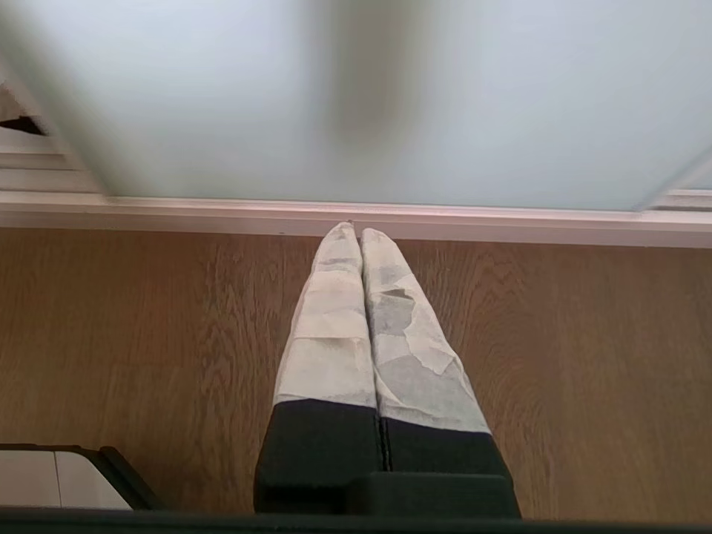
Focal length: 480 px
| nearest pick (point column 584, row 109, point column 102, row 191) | point column 584, row 109 |
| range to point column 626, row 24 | 46.6 cm |
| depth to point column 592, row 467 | 71.4 cm |
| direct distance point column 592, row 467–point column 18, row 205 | 94.9 cm |
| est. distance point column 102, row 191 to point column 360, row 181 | 39.3 cm |
